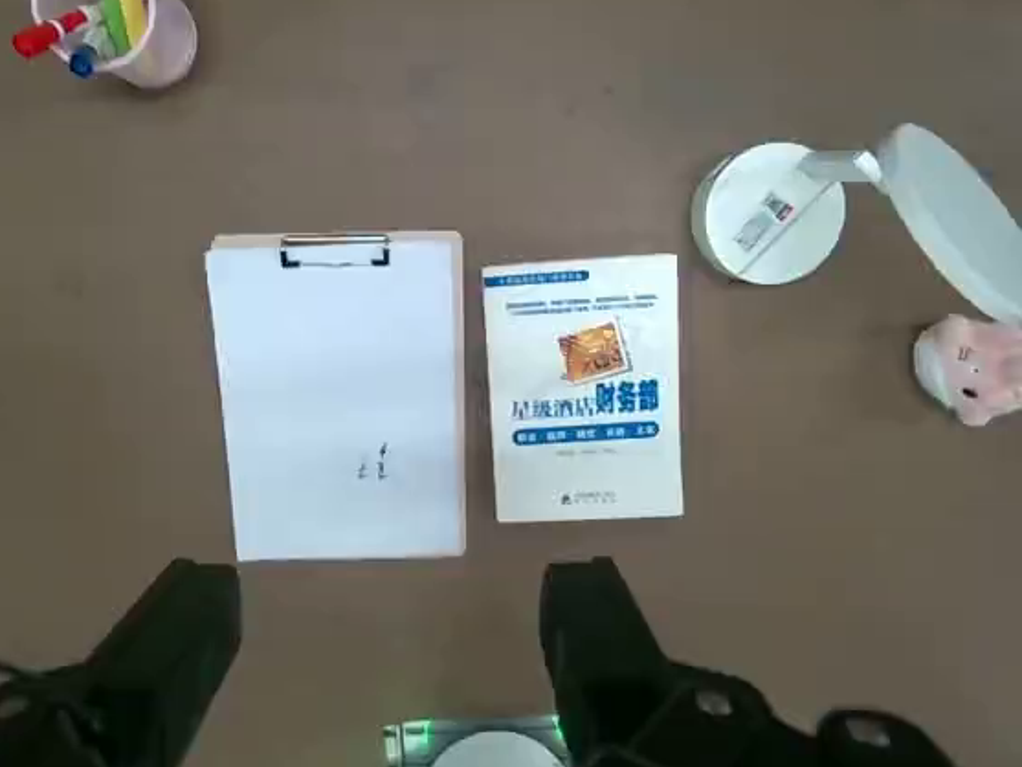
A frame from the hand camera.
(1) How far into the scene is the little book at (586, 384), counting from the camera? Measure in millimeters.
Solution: 639 mm
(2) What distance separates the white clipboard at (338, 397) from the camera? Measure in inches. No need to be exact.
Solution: 26 in
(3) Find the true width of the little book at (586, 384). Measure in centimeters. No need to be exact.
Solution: 17 cm
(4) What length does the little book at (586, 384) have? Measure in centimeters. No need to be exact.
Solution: 25 cm
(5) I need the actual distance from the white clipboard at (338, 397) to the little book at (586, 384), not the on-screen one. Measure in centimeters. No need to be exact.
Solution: 23 cm
